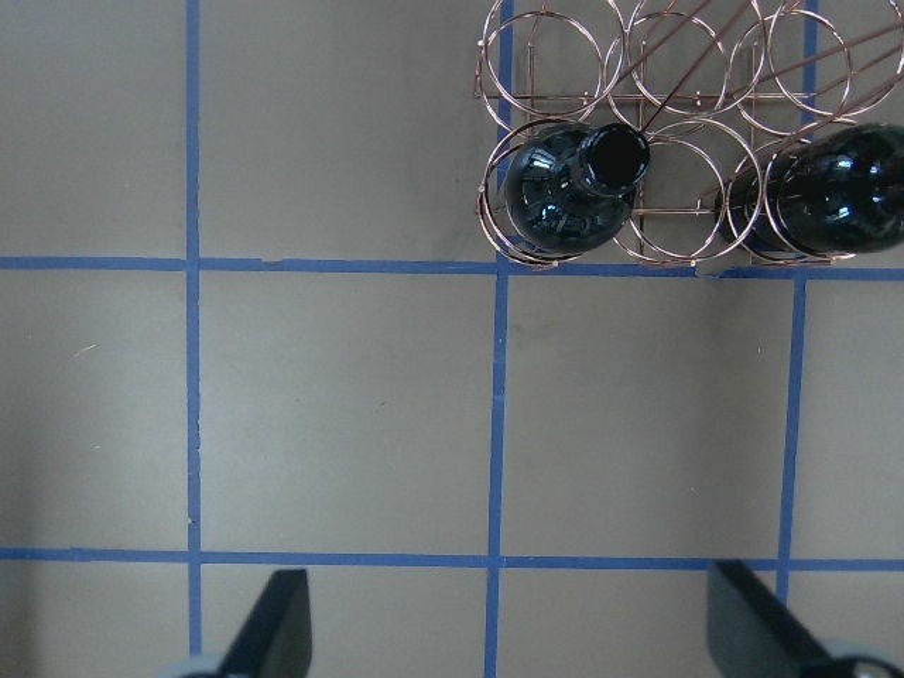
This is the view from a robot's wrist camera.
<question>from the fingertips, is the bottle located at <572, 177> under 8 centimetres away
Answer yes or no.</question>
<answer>No.</answer>
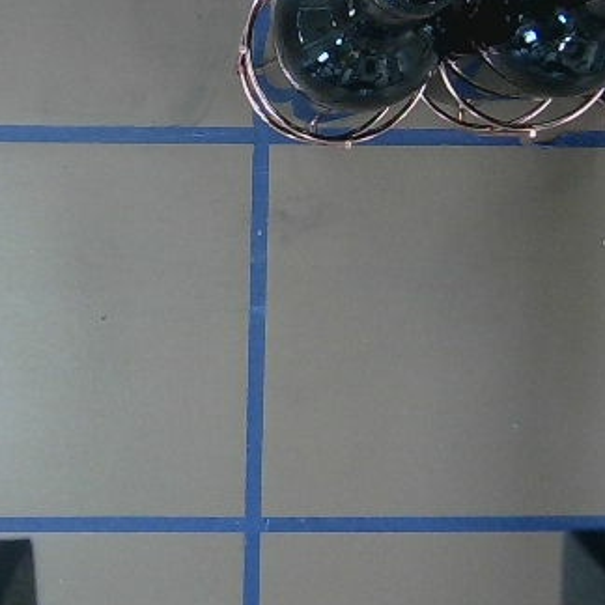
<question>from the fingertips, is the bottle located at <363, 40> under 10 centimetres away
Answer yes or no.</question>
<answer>No.</answer>
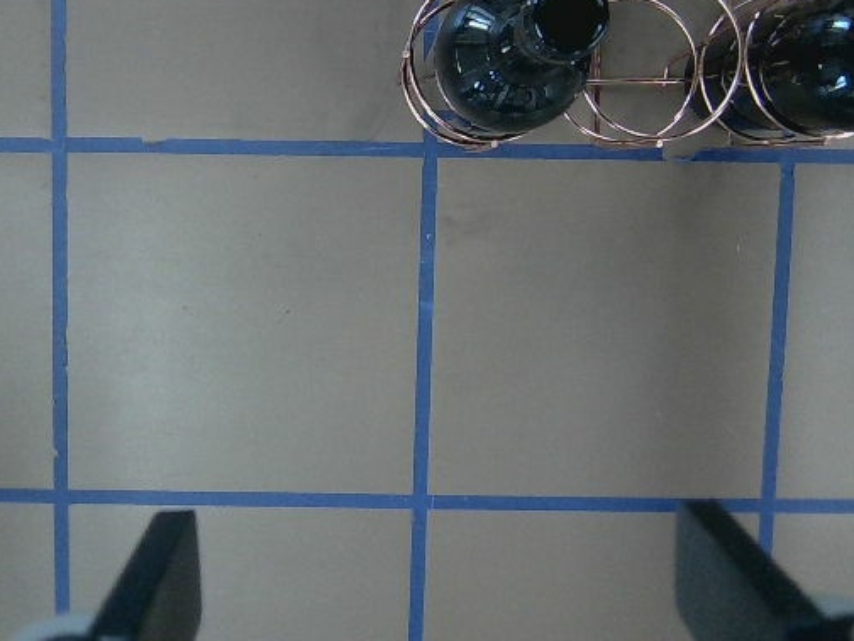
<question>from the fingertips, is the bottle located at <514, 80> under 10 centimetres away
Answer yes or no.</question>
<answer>No.</answer>
